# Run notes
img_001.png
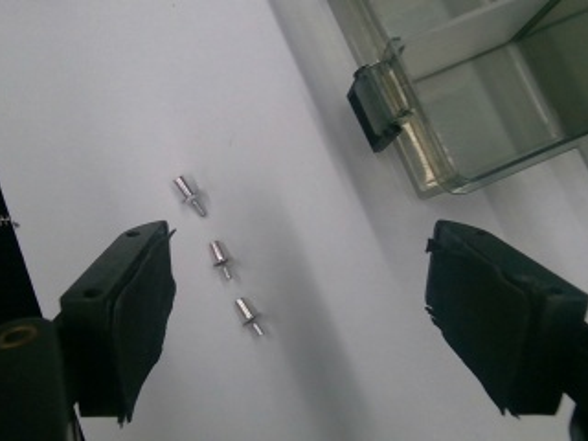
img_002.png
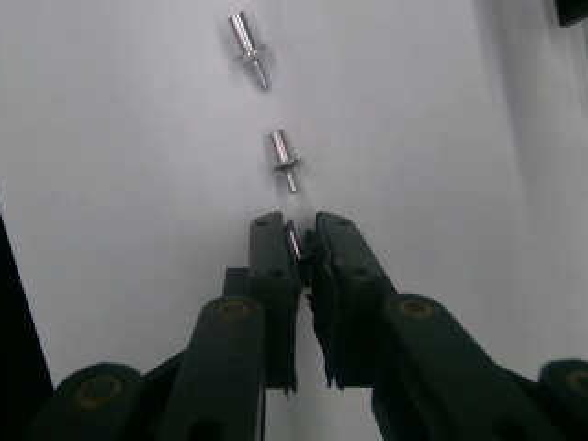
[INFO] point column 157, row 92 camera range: 10.6 cm.
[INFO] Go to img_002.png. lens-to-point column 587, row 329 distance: 11.9 cm.
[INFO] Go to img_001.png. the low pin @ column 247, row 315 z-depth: 16.1 cm.
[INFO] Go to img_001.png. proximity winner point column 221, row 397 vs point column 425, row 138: Point column 425, row 138.
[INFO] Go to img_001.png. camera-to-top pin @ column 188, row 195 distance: 16.2 cm.
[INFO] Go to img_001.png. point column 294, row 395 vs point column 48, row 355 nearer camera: Point column 48, row 355.
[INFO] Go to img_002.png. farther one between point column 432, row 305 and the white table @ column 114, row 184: The white table @ column 114, row 184.
